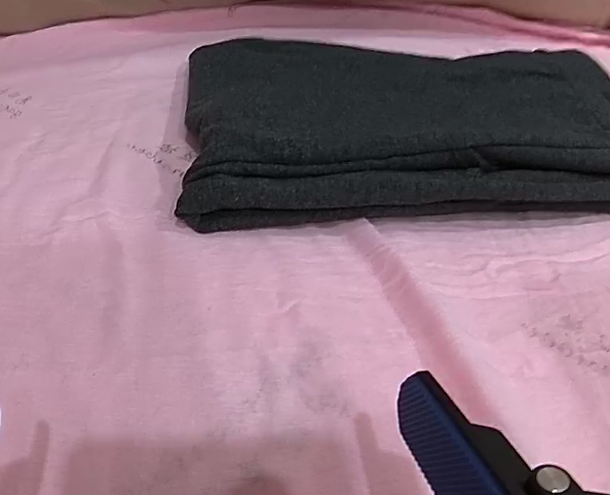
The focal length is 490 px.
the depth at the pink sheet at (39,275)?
19.6 cm.
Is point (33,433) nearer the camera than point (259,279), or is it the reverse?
Point (33,433).
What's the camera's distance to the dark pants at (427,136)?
22.9 cm.
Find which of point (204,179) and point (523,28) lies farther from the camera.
Point (523,28).
